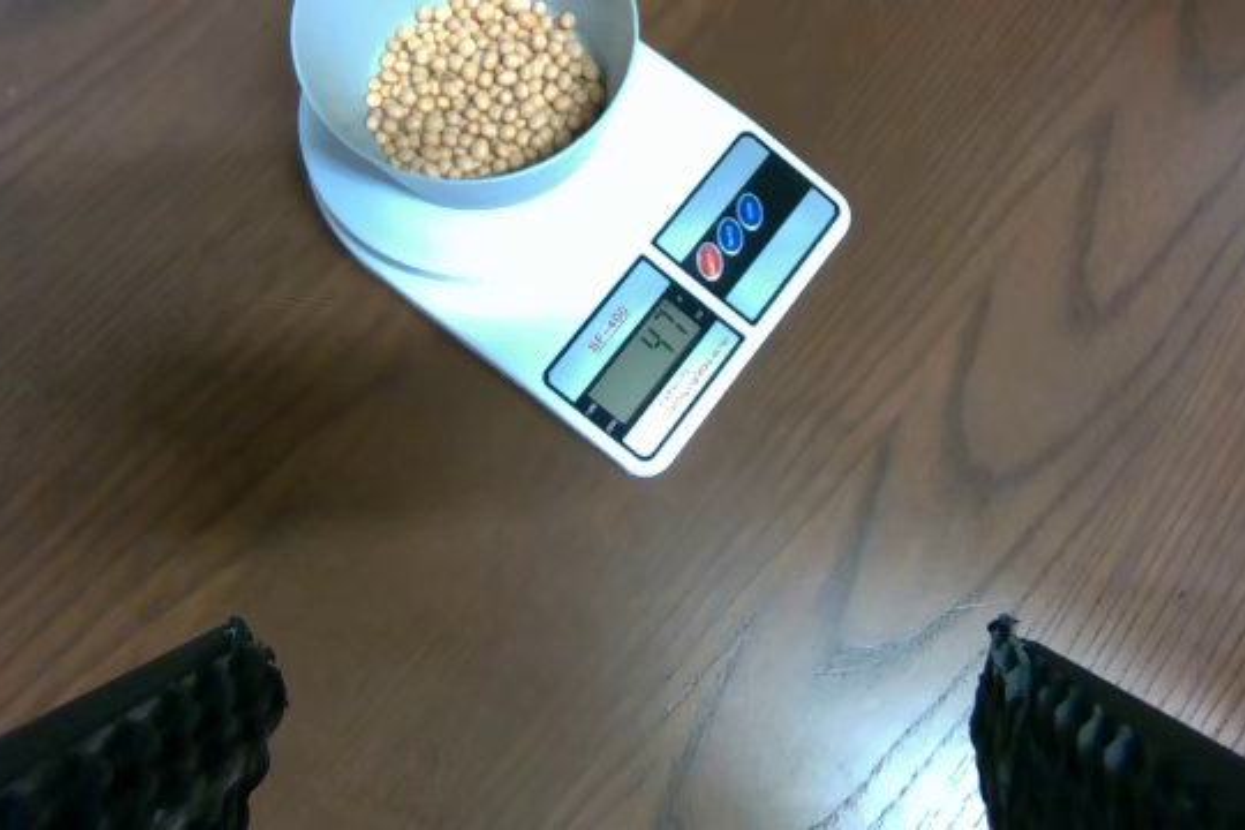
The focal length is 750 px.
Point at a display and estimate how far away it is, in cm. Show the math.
Pixel: (651, 356)
Opposite edges: (607, 409), (684, 311)
Apparent span = sqrt((684 - 607)^2 + (409 - 311)^2) = 125 px
Physical span: about 5.2 cm
Distance from the camera = focal length * physical span / apparent span = 750 * 5.2 / 125 = 31.2 cm
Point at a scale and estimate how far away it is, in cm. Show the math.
Pixel: (614, 287)
Opposite edges: (449, 330), (661, 56)
Apparent span = sqrt((661 - 449)^2 + (330 - 56)^2) = 346 px
Physical span: about 15.2 cm
Distance from the camera = focal length * physical span / apparent span = 750 * 15.2 / 346 = 32.9 cm
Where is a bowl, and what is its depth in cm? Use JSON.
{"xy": [337, 54], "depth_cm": 27.2}
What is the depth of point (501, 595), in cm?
30.3
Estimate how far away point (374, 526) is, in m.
0.306
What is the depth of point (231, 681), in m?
0.089
